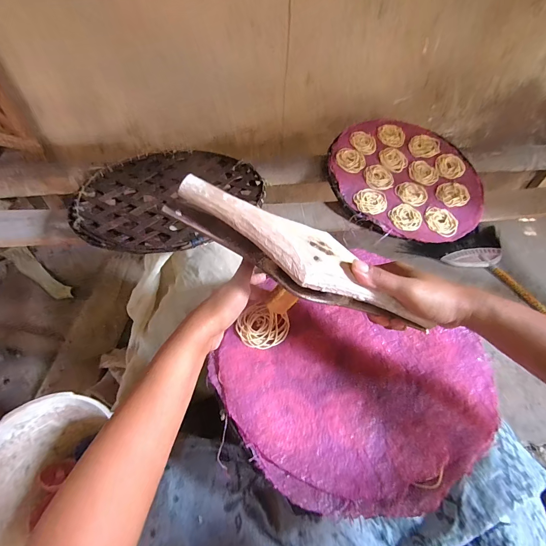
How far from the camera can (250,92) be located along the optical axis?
35.22 inches

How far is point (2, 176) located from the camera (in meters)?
0.679

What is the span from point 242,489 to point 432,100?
42.62 inches

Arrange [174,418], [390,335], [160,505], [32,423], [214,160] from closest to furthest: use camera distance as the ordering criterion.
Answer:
[174,418] → [160,505] → [390,335] → [32,423] → [214,160]

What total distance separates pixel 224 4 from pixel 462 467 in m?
0.978

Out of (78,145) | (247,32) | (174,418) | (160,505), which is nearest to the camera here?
(174,418)

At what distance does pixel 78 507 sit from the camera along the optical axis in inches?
8.85

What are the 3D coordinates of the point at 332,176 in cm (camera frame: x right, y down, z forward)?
(13.5, -21.3, 69.7)

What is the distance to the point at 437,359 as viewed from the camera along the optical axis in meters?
0.406

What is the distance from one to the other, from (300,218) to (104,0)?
2.131ft

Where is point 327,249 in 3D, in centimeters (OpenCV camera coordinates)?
(5.6, -2.3, 31.5)

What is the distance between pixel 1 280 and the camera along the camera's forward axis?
1027mm

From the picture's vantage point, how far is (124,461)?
0.251 meters

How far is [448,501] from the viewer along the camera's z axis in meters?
0.386

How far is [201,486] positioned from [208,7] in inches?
37.47

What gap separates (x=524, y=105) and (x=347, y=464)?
1173 mm

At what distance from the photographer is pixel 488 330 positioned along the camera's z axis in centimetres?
29.3

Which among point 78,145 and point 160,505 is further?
point 78,145

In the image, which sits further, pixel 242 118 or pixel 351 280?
pixel 242 118

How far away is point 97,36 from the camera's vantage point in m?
0.777

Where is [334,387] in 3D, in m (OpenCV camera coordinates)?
(0.079, 0.145, 0.383)

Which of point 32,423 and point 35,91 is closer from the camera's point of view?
point 32,423

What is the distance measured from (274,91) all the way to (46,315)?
915 millimetres
